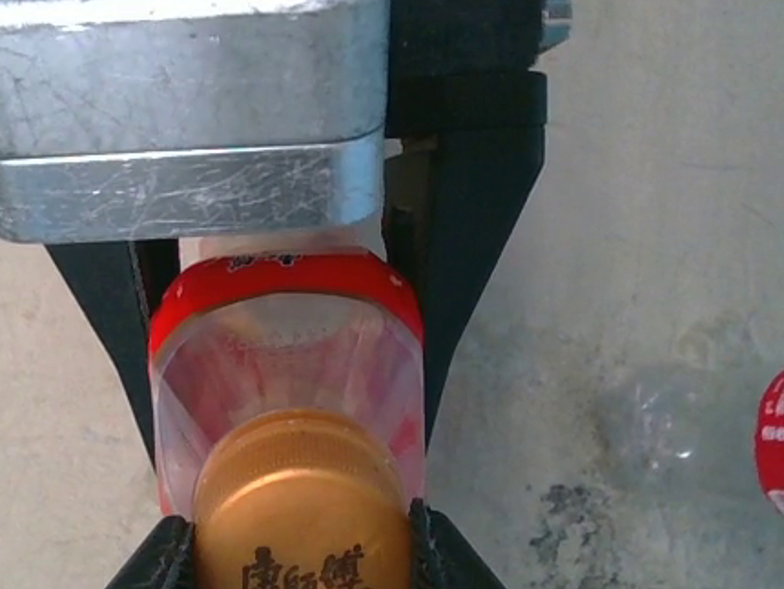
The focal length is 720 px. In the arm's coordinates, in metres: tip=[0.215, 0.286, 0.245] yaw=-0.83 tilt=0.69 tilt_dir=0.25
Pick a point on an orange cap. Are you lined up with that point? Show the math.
Orange cap: pixel (303, 577)
Where the gripper would land if lowered straight down: (304, 551)
Gap right in the picture ≈ -0.003 m
Gap up in the picture ≈ -0.002 m
Picture right, in the arm's axes = (cos(yaw), sin(yaw)) = (cos(-0.83), sin(-0.83)) = (0.675, -0.738)
Picture up, in the arm's axes = (-sin(yaw), cos(yaw)) = (0.738, 0.675)
Move = gap right * picture right + gap up * picture up = -0.003 * (0.675, -0.738) + (-0.002) * (0.738, 0.675) = (-0.004, 0.001) m
Target = tip + move = (0.215, 0.286) + (-0.004, 0.001) = (0.211, 0.287) m
Length of the move = sqrt((-0.004)^2 + 0.001^2) = 0.004 m
Lined up (within 0.02 m)? 0.004 < 0.02, so yes
